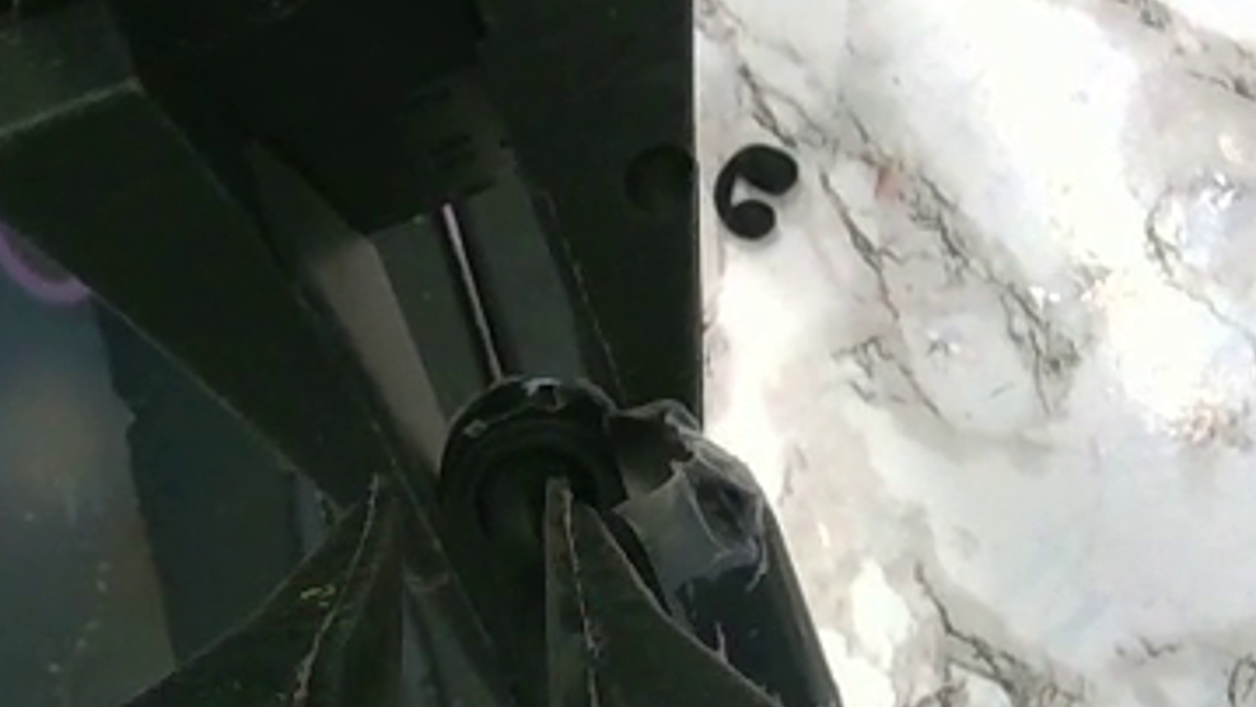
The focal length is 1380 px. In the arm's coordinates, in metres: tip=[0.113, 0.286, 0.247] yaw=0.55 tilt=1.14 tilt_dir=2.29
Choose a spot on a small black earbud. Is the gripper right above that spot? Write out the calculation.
Small black earbud: at (771, 169)
Going straight down, the gripper lands at: (523, 545)
Offset right in the picture ≈ -0.001 m
Offset up in the picture ≈ 0.124 m
Picture right, in the arm's axes = (cos(yaw), sin(yaw)) = (cos(0.55), sin(0.55)) = (0.853, 0.523)
Picture up, in the arm's axes = (-sin(yaw), cos(yaw)) = (-0.523, 0.853)
Move = offset right · picture right + offset up · picture up = -0.001 · (0.853, 0.523) + 0.124 · (-0.523, 0.853) = (-0.066, 0.105) m
New position = tip + move = (0.113, 0.286) + (-0.066, 0.105) = (0.047, 0.391) m
Length of the move = √((-0.066)² + 0.105²) = 0.124 m
Lined up (within 0.02 m)? 0.124 ≥ 0.02, so no
